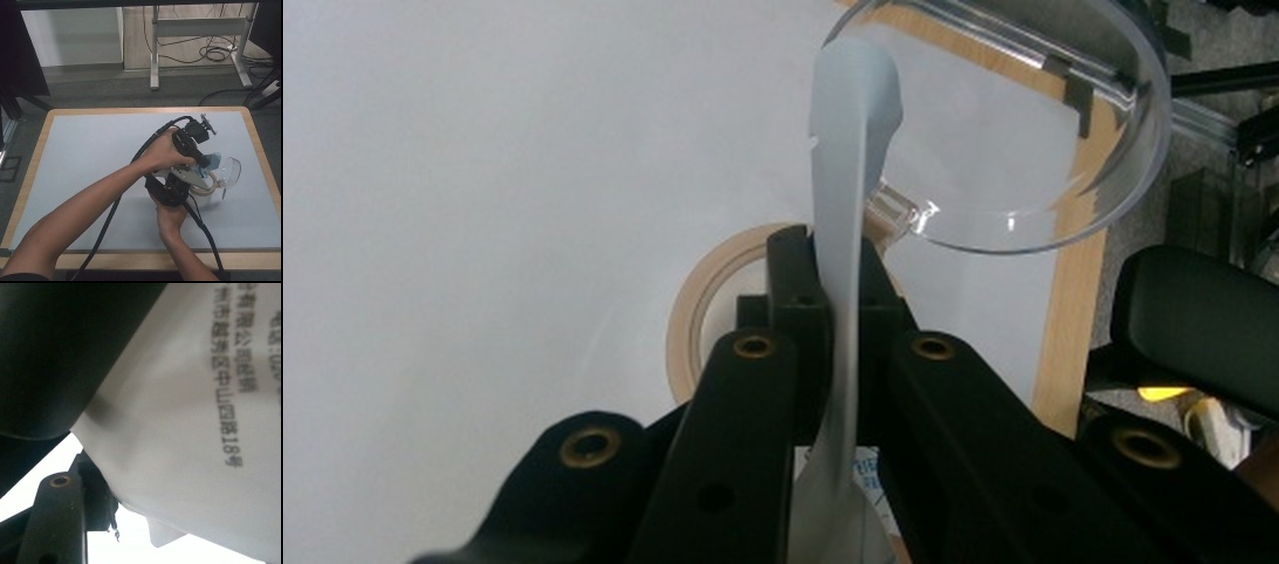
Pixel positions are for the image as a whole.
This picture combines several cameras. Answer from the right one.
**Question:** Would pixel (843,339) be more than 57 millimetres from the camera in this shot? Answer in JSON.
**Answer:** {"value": true}

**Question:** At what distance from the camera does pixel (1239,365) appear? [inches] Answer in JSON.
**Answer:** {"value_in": 13.1}

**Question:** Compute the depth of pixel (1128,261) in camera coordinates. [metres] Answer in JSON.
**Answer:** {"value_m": 0.367}

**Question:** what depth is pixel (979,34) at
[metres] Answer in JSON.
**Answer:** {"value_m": 0.331}

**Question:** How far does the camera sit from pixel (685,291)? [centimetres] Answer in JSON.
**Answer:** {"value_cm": 16.0}

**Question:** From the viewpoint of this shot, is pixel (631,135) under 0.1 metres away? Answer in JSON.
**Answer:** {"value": false}

